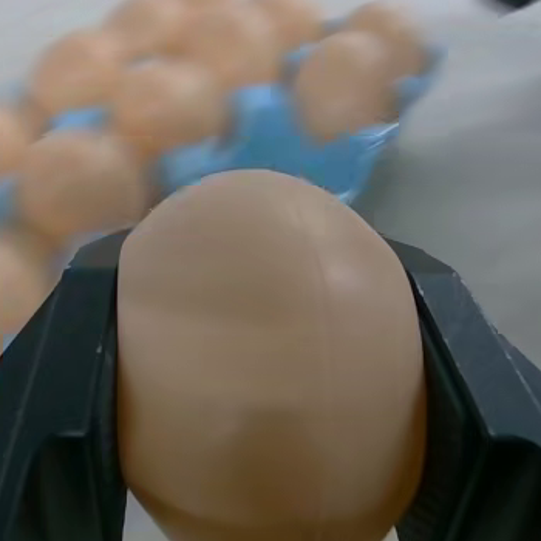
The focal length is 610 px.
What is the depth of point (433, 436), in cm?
6.4
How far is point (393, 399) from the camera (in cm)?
6.3
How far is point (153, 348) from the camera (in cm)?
6.6
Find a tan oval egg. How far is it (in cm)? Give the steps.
Location: (266, 364)
Edges: (118, 376), (424, 376)
Apparent size = 424 − 118 = 306 px
Physical size ≈ 3.3 cm
Distance from the camera = focal length × physical size / apparent size = 610 × 3.3 / 306 = 6.6 cm
